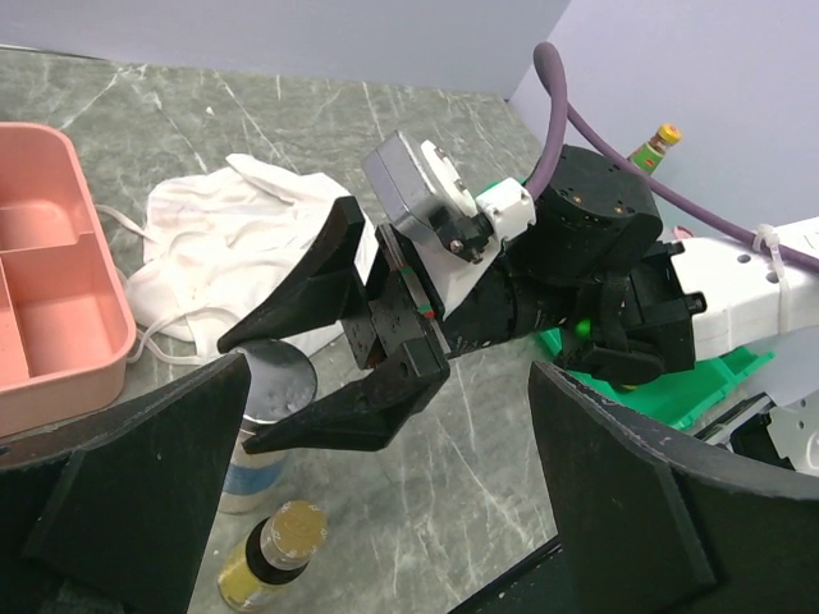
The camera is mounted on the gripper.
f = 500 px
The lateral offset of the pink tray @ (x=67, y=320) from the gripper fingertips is 27.4 centimeters left.
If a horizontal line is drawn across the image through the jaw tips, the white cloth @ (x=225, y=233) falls above it.
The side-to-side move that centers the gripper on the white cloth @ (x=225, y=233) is 17.7 centimeters left.
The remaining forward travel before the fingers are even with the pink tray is 16.6 centimeters.
